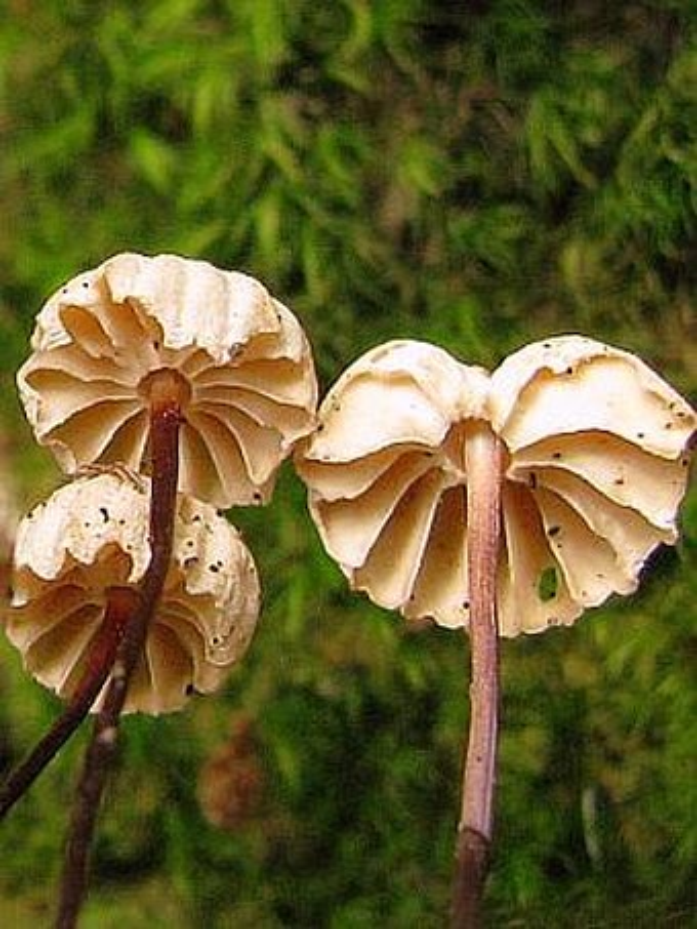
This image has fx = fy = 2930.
[request] Between the pale mushroom cap near 187,341 and the surface at 126,66, what's the distance? Report lengths in centimeters. A rough figure will do. Answer in JSON.
[reply] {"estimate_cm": 3}
[request] Depth to the pale mushroom cap near 187,341, please. Report lengths in centimeters. A rough figure will do. Answer in JSON.
[reply] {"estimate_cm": 11}
[request] how far away is the surface at 474,25 from the surface at 536,259
Report lengths in centimeters. A rough figure will do. Answer in JSON.
[reply] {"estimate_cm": 1}
[request] Tell me the distance between the camera and the surface at 622,638. Report lengths in centimeters. A rough figure will do. Answer in JSON.
[reply] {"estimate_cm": 13}
[request] Can you tell how far the surface at 474,25 is from the camera? Report lengths in centimeters. A rough figure will do. Answer in JSON.
[reply] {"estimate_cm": 13}
[request] Estimate depth: the surface at 126,66. Report lengths in centimeters. A rough figure will do. Answer in JSON.
[reply] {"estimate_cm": 13}
[request] please estimate depth for the surface at 536,259
Report lengths in centimeters. A rough figure will do. Answer in JSON.
[reply] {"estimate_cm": 13}
